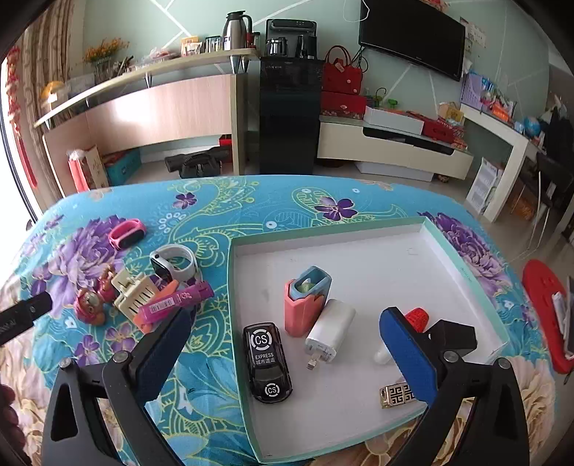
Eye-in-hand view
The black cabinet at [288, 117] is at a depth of 108.6 cm.
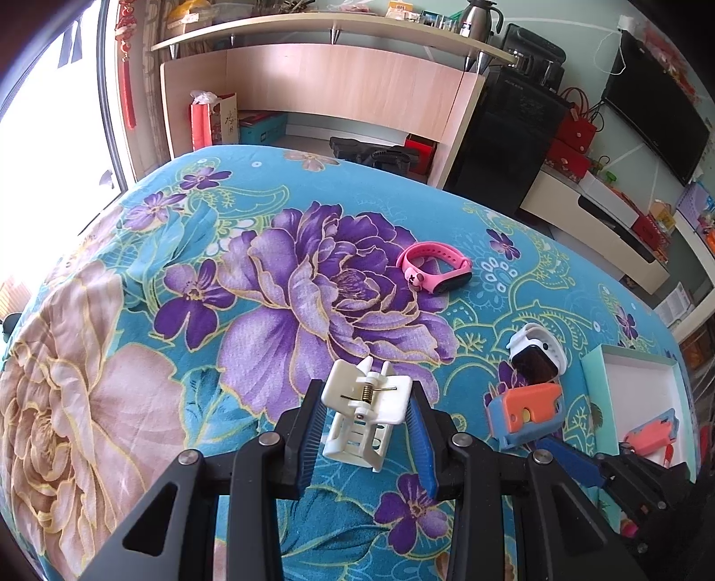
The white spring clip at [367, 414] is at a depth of 10.7 cm.
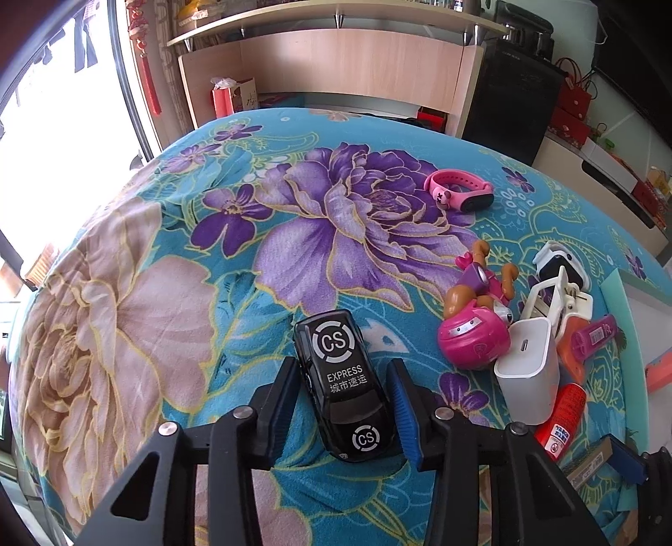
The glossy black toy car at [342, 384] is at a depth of 9.6 cm.
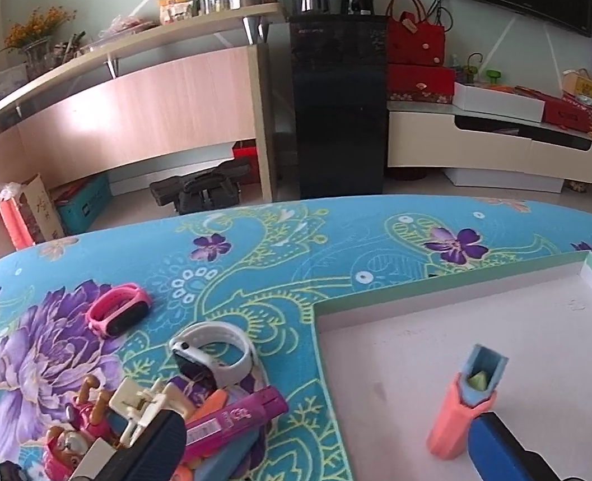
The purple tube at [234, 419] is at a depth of 17.0 cm.
